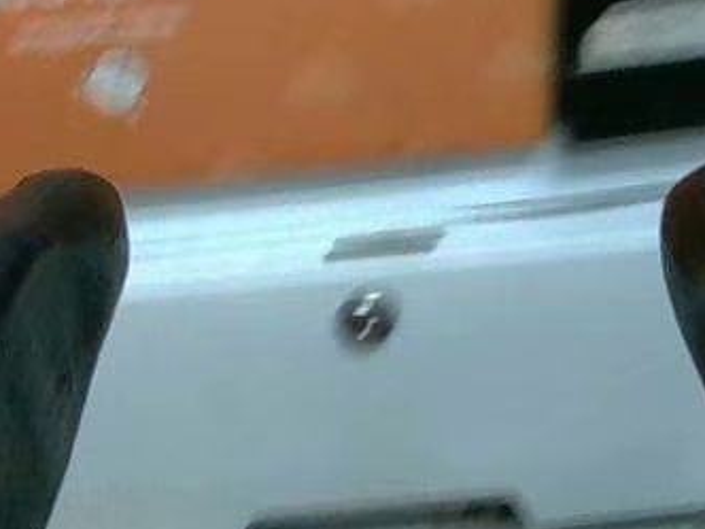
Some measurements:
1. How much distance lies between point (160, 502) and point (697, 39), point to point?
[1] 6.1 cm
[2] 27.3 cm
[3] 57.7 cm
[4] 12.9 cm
[2] 27.3 cm
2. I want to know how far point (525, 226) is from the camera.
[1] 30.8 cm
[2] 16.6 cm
[1] 30.8 cm
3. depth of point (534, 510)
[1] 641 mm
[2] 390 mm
[2] 390 mm
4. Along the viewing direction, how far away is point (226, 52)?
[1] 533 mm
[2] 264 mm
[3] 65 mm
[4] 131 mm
[2] 264 mm
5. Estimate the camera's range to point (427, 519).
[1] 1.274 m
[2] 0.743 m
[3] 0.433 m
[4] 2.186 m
[3] 0.433 m
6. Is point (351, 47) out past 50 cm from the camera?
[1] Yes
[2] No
[2] No
